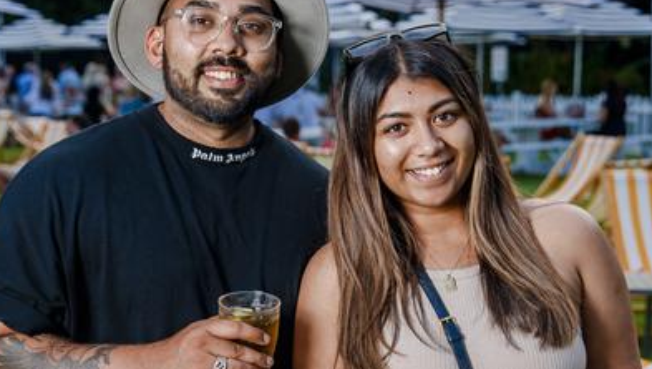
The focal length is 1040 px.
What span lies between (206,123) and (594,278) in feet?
2.79

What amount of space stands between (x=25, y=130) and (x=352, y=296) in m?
14.9

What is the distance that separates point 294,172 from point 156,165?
1.03 feet

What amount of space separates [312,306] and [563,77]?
2337 centimetres

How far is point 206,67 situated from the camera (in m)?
2.09

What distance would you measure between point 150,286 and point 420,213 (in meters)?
0.59

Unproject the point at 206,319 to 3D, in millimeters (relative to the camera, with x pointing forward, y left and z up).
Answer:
(1873, 215, -244)

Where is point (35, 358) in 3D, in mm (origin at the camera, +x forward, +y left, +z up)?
(1974, 551, -329)

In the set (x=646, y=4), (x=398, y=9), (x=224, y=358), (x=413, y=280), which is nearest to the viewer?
(x=224, y=358)

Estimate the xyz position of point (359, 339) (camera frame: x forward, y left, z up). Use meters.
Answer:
(2.05, -0.07, -0.31)

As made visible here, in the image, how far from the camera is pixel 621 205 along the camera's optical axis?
23.5 feet

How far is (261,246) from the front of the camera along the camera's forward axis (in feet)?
6.85

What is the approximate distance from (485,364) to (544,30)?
541 inches

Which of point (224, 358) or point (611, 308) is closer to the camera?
point (224, 358)

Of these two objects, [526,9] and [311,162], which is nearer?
[311,162]

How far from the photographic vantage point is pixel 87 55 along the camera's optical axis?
3387 centimetres

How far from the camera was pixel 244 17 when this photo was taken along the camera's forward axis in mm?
2177

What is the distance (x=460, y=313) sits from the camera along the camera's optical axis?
6.76ft

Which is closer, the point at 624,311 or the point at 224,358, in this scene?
the point at 224,358

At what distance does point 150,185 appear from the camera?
2.06 metres

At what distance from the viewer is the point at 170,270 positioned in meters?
2.00

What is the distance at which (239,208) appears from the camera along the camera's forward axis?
82.4 inches

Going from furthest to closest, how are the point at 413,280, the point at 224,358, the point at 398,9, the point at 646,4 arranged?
the point at 646,4 > the point at 398,9 > the point at 413,280 > the point at 224,358
